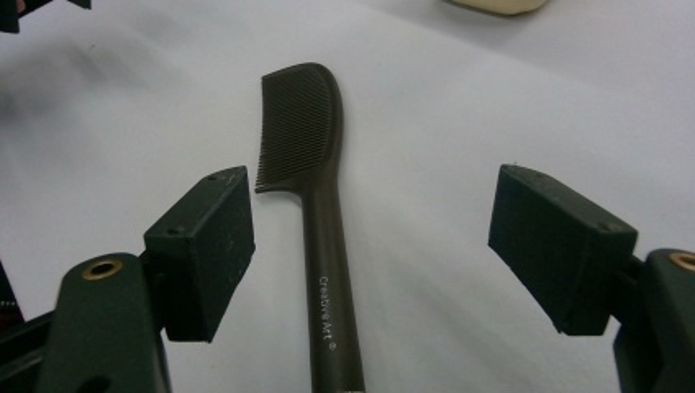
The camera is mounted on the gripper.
From the camera, how far is the spot at pixel (441, 110)? In inches, please. Digits only. 8.0
Work out how far the spot at pixel (195, 41) is from the comb at pixel (328, 277). In inches, please. Digits only. 10.1
What's the length of the vector from the spot at pixel (482, 246) to the spot at pixel (305, 125)? In inches, please. Digits only. 4.6
So which is further, the spot at pixel (305, 125) or the spot at pixel (504, 320)? spot at pixel (305, 125)
